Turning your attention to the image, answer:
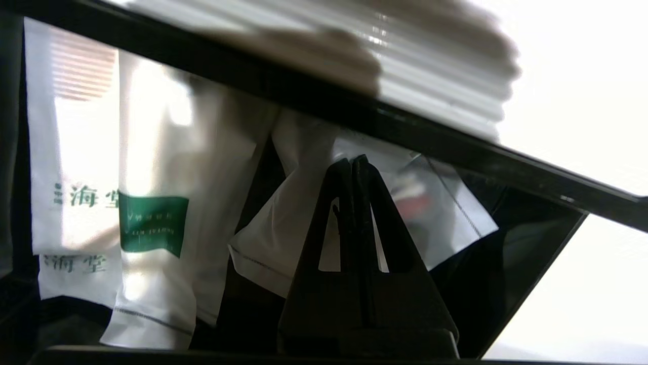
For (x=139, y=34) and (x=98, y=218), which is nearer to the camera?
(x=139, y=34)

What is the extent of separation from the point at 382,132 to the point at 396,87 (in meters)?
0.01

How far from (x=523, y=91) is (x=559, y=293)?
0.527 ft

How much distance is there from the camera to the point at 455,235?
0.14 meters

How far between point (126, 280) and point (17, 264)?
0.177ft

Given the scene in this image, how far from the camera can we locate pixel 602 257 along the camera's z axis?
0.18m

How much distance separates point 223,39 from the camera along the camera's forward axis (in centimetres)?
7.6

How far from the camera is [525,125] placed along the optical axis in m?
0.09

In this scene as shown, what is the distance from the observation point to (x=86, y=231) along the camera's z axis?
0.14m

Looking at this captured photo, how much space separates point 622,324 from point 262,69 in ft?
0.85

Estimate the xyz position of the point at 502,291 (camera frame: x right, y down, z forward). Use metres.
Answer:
(0.072, 0.042, 0.132)

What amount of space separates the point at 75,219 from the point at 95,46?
0.07 meters

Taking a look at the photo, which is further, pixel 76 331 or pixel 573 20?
pixel 76 331

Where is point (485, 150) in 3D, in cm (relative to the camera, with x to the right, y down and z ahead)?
(4.3, -1.0, 8.7)

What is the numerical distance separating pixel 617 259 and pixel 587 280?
0.061 ft

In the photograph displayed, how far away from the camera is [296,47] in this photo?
7.7cm

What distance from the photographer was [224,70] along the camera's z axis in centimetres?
7.9

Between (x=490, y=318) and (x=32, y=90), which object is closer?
(x=32, y=90)

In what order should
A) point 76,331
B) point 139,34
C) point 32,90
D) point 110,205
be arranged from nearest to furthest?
point 139,34, point 32,90, point 110,205, point 76,331

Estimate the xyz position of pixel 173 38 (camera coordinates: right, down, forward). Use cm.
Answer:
(-3.5, -3.4, 7.6)

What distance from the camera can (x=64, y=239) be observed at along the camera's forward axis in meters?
0.14

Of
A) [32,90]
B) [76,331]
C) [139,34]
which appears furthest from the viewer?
[76,331]

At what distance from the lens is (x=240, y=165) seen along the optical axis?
0.13 m
